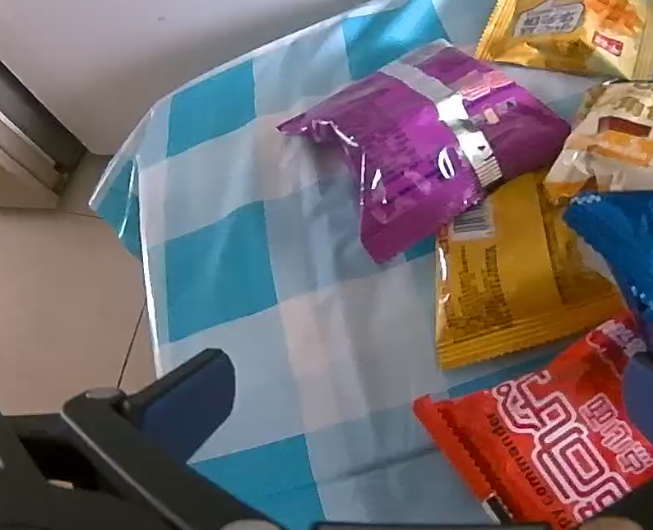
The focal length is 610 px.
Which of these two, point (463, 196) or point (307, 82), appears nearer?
point (463, 196)

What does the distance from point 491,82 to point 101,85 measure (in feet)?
1.499

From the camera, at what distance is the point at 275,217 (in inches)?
10.95

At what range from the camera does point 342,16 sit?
0.334m

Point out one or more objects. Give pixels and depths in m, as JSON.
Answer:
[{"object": "red packet", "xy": [546, 449], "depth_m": 0.169}, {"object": "desk", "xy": [239, 251], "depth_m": 0.276}]

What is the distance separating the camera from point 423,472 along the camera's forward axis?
0.677 ft

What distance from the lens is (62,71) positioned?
0.558m

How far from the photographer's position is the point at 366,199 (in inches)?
8.77

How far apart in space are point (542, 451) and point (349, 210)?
13.6 centimetres

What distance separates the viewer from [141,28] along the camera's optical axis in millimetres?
459

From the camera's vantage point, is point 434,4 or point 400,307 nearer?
point 400,307

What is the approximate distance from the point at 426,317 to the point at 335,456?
0.208 ft

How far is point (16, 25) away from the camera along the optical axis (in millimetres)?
498

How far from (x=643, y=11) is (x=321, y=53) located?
0.571ft

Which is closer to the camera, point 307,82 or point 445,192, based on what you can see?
point 445,192

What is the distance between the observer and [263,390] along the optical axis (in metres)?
0.241

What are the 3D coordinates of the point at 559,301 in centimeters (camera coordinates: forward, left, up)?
(19.9, -7.9, -1.3)

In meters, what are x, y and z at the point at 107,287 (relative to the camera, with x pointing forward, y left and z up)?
(0.677, 0.254, -0.029)
